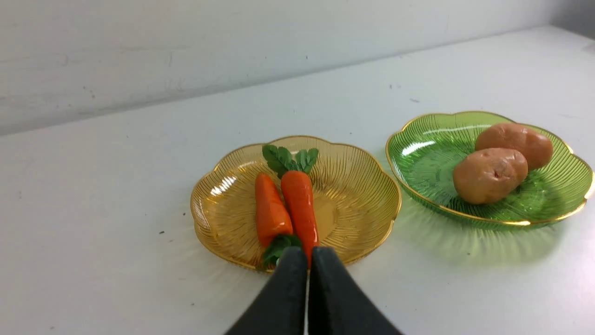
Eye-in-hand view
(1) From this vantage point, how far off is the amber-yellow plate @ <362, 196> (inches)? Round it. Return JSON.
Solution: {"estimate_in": 21}
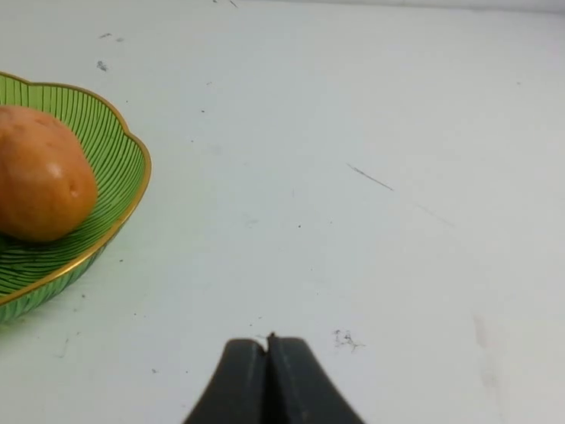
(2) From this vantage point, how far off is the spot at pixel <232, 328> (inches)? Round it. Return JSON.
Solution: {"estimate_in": 13}
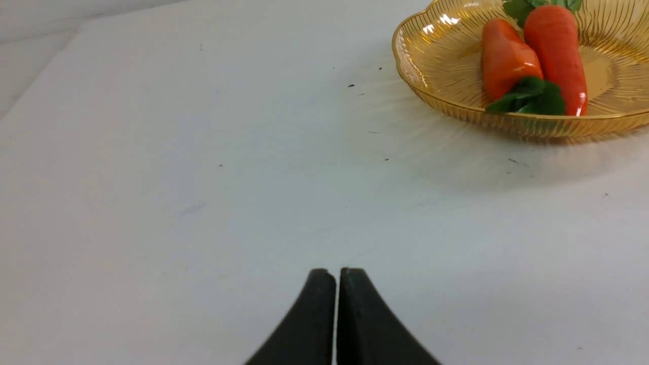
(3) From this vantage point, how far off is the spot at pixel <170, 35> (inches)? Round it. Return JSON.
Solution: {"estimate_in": 24}
